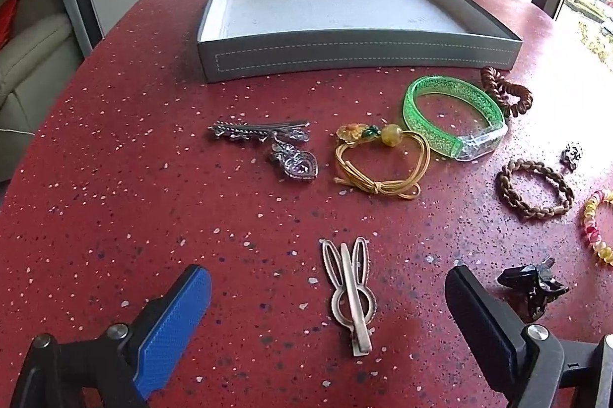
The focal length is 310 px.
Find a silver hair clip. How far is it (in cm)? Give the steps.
Location: (347, 269)
Endpoints: (331, 299), (372, 292)
Span in pixels = sqrt((372 - 331)**2 + (299 - 292)**2) = 42 px
Real span ~ 1.9 cm
Depth = focal length * real span / span in pixels = 310 * 1.9 / 42 = 14.0 cm
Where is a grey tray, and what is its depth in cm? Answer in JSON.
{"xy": [294, 19], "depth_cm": 28.3}
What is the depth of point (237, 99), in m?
0.208
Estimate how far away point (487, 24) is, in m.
0.280
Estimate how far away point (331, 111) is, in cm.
20.3
